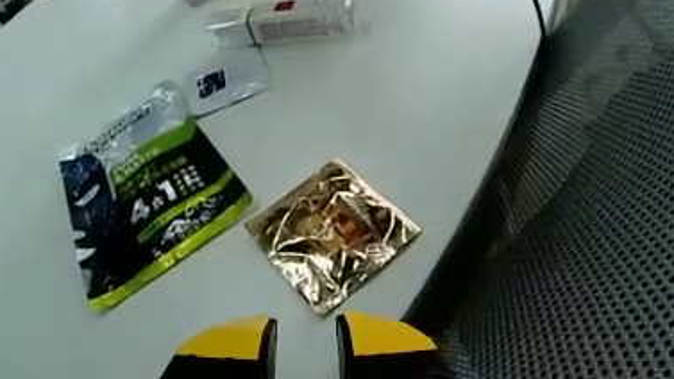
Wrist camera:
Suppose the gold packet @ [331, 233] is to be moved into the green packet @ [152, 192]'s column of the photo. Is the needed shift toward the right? No
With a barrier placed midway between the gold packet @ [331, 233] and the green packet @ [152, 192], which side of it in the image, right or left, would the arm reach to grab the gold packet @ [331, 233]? Right
